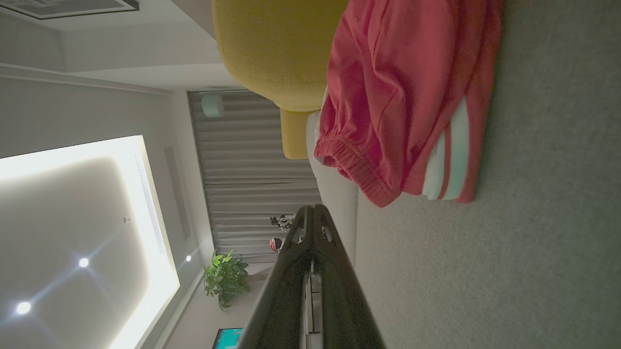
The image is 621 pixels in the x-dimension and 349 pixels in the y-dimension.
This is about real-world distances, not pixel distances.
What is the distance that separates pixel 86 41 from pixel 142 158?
1.480m

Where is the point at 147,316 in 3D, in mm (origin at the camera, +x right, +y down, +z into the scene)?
(-1995, 1499, 2845)

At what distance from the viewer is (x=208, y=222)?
13.599 ft

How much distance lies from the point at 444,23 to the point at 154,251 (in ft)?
12.078

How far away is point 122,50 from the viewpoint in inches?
64.85

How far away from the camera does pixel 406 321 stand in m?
0.256

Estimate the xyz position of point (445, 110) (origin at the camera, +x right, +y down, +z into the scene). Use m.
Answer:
(0.080, -0.050, 0.141)

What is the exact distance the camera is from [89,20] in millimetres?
1455

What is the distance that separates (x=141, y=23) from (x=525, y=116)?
2.273 metres

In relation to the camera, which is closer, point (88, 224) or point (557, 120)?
point (557, 120)

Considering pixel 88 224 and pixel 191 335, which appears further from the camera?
pixel 191 335

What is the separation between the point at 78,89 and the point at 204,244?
9.445ft

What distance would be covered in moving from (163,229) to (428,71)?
3.658 metres

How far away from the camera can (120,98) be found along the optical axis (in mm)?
2587

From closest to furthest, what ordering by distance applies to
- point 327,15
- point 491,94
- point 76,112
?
point 491,94
point 327,15
point 76,112

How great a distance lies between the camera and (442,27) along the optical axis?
122 millimetres

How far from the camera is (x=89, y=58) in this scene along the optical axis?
165.0 centimetres

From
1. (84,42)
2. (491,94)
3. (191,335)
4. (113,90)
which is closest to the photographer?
(491,94)

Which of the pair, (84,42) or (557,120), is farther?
(84,42)

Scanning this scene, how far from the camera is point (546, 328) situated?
0.380 ft

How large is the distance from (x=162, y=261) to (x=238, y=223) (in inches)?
52.60

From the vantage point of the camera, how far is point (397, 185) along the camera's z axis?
0.166m

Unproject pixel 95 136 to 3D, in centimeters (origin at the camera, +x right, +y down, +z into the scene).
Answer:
(-209.8, -55.8, 226.2)
